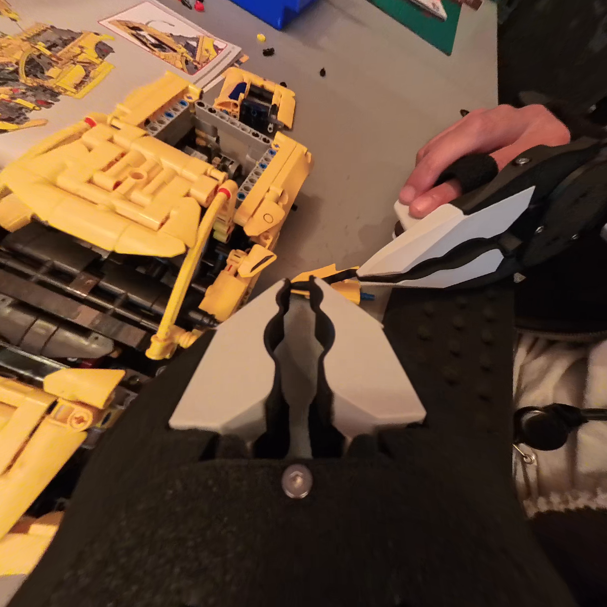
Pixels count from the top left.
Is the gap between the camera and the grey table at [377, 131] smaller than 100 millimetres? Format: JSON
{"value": false}
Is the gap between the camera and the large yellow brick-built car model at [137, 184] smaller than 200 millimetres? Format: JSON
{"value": true}
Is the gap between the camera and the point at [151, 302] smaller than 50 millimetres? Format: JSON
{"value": false}
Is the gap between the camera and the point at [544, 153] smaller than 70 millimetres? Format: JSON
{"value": false}
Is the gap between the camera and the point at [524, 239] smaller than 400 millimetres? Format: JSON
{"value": true}
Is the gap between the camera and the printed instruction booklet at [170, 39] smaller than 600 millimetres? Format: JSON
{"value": true}
